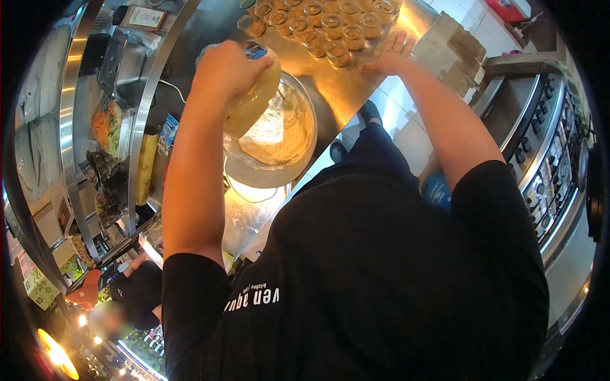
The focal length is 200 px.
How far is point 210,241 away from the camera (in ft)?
0.952

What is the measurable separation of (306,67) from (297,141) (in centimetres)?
22.6

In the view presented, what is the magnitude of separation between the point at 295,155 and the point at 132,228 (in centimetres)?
85.9

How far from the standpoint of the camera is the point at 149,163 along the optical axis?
69.8 centimetres

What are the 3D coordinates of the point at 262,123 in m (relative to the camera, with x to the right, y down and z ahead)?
(-0.119, -0.200, 0.532)

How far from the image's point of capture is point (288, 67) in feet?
1.601

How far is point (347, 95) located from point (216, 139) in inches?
15.43

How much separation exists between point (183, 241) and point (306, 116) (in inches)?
16.60

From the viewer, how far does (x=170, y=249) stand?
0.818ft

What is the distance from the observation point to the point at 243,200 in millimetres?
705

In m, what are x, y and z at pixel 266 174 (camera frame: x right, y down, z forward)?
(-0.107, -0.056, 0.566)

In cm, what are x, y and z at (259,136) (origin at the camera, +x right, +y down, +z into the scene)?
(-13.0, -16.7, 55.4)

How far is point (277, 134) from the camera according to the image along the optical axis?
1.739 ft

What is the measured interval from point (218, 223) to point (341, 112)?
16.94 inches

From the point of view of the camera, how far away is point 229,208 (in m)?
0.738

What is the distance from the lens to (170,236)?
0.816 feet

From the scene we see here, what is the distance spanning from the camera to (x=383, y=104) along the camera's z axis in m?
1.108

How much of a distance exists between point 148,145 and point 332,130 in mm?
775
